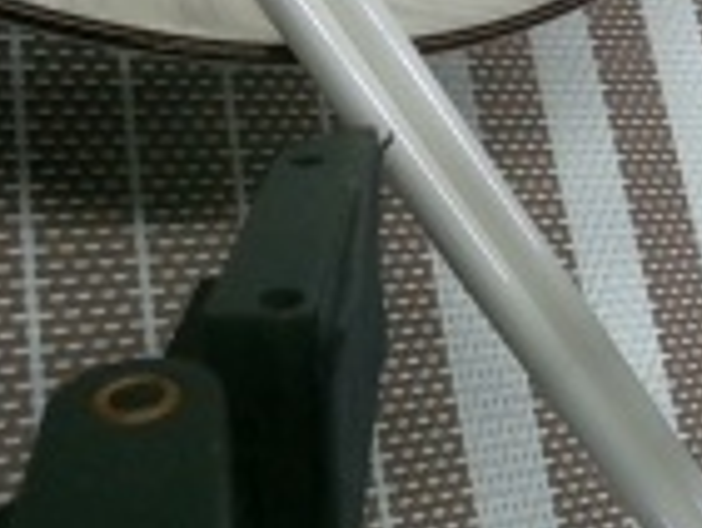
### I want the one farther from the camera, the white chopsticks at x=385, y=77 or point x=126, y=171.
point x=126, y=171

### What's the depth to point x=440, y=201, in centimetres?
~9.7 centimetres

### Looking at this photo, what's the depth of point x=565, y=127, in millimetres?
~158 millimetres

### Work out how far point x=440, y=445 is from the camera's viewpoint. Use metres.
~0.140 metres

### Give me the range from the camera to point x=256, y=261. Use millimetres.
~77 millimetres

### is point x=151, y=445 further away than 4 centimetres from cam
yes

